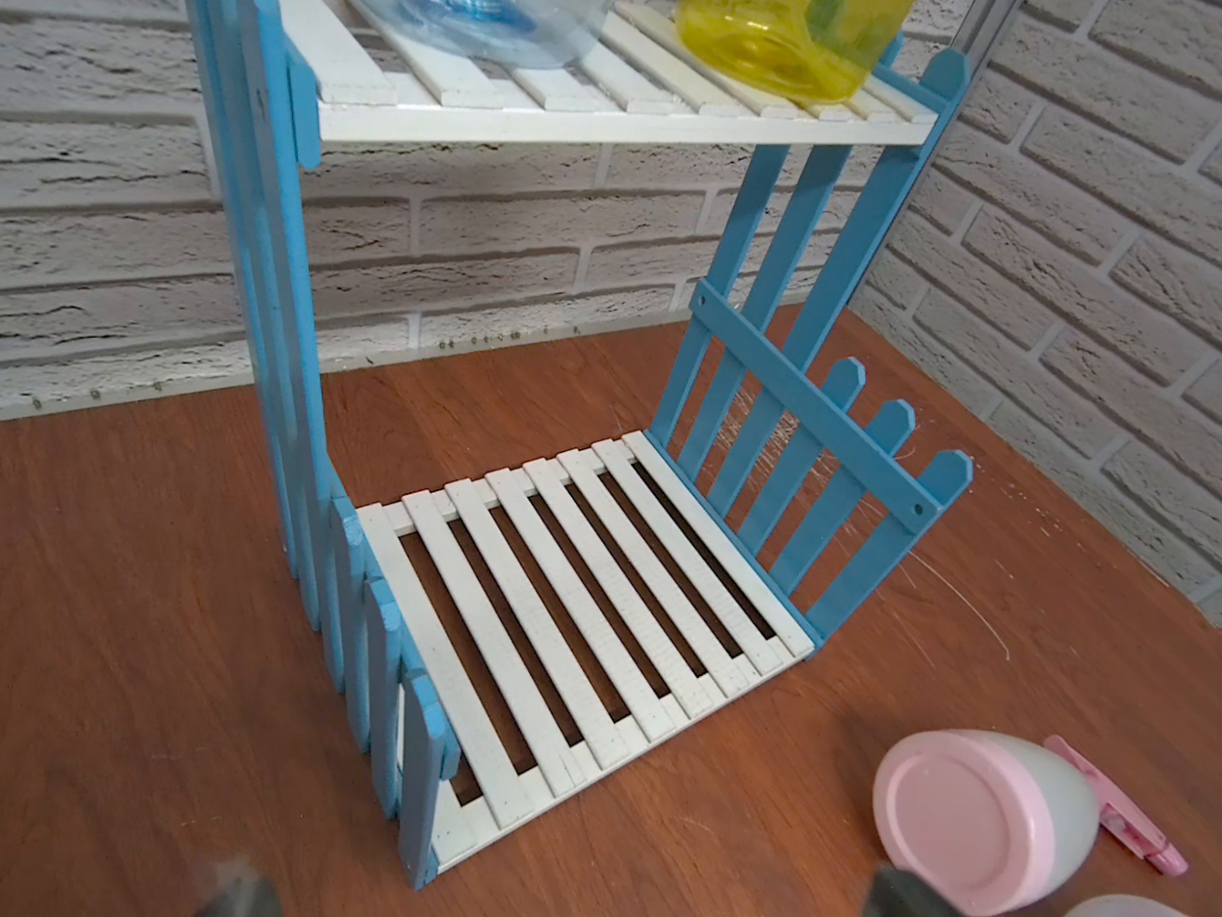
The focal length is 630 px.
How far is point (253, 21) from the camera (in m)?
0.140
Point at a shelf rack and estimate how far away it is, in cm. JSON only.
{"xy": [657, 577], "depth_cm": 42.8}
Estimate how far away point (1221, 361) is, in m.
0.556
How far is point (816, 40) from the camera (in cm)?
23.2
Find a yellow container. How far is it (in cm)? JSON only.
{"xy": [788, 26], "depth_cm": 22.8}
